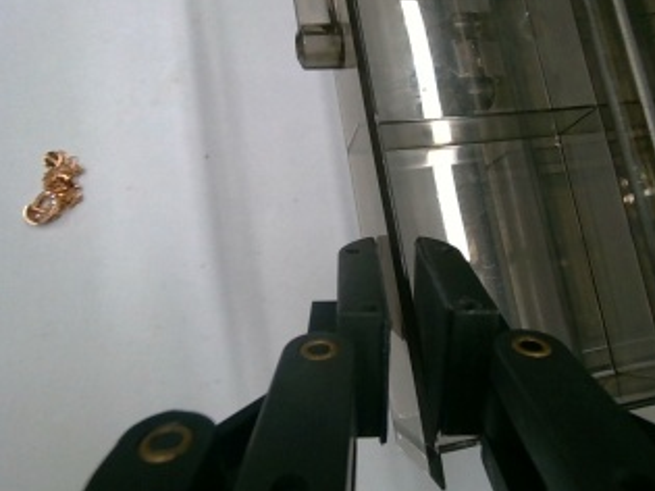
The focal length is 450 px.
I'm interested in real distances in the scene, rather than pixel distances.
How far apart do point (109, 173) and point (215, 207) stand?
0.044m

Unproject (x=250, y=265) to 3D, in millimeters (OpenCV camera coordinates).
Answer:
(-31, 8, 189)

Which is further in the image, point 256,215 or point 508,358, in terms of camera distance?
point 256,215

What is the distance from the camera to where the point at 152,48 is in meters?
0.201

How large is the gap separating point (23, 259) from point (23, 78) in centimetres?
7.6

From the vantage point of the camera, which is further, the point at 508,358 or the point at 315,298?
the point at 315,298

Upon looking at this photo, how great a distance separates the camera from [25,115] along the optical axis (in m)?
0.191

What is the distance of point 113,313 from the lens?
7.12 inches

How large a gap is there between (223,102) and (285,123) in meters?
0.028

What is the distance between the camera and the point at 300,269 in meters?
0.190

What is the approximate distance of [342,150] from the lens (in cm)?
20.2

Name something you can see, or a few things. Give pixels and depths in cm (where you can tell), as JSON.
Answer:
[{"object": "trinket", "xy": [53, 188], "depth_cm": 18.4}, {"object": "box", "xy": [562, 202]}]

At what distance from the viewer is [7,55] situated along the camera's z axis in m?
0.194

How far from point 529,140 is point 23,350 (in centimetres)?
21.5

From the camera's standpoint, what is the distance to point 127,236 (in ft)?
0.611

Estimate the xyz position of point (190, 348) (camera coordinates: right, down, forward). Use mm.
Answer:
(-53, 40, 181)

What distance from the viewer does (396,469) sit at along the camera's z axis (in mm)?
180
